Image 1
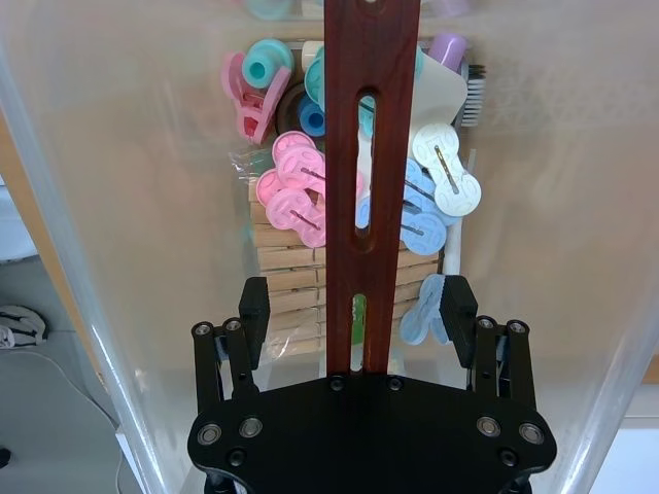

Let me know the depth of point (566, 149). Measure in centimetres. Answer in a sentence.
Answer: The camera depth at point (566, 149) is 24.8 centimetres.
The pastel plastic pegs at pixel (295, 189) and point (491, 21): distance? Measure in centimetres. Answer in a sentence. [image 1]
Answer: Measured in 3D, the distance from the pastel plastic pegs at pixel (295, 189) to point (491, 21) is 14.3 centimetres.
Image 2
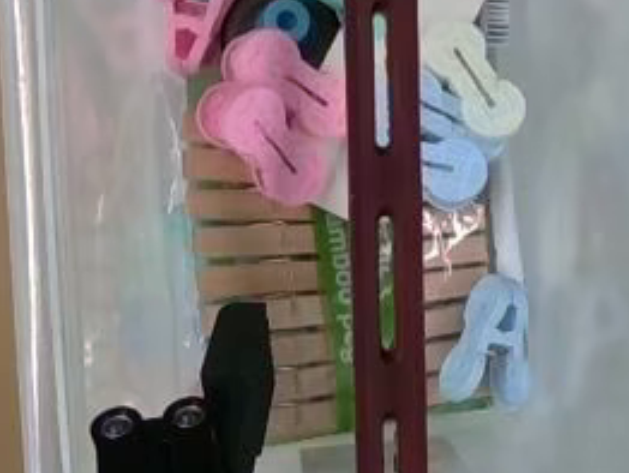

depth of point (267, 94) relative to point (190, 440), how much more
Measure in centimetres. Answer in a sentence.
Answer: Relative to the camera, point (267, 94) is deeper than point (190, 440) by 18.4 centimetres.
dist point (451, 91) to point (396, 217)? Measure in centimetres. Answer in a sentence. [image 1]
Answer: Point (396, 217) lies at a distance from point (451, 91) of about 13.1 centimetres.
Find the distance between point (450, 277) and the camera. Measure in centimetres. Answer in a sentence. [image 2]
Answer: The camera sees point (450, 277) at a depth of 37.8 centimetres.
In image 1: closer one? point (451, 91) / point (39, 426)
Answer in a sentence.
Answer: Of point (451, 91) and point (39, 426), nearest the camera position is point (451, 91).
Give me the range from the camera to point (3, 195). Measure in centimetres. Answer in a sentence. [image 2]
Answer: The estimated depth of point (3, 195) from the camera is 43.8 centimetres.
